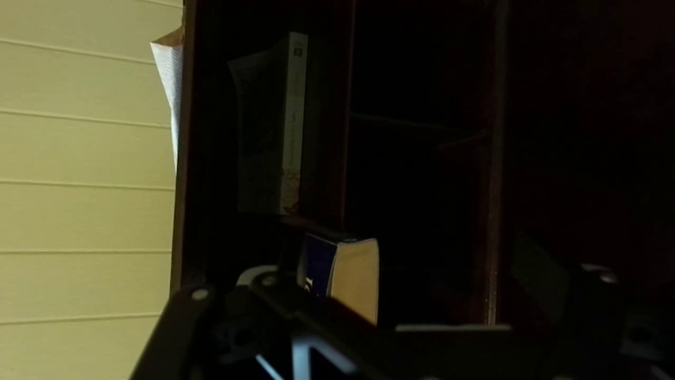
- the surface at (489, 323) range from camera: 331 millimetres
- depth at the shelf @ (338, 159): 314 millimetres
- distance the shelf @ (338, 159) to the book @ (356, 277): 110 millimetres
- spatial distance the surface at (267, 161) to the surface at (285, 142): 42 millimetres
